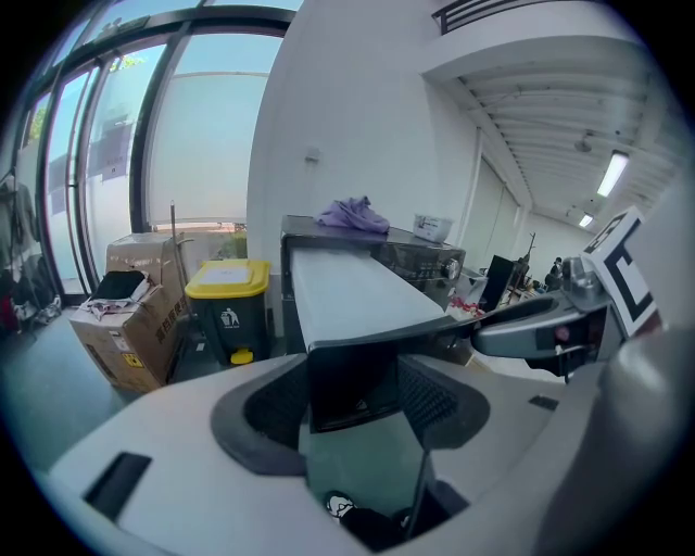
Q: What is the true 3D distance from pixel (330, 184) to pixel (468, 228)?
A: approximately 90 inches
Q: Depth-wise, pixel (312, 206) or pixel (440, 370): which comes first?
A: pixel (440, 370)
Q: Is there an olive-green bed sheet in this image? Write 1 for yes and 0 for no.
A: 0
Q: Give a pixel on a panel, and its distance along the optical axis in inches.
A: (351, 374), 4 inches
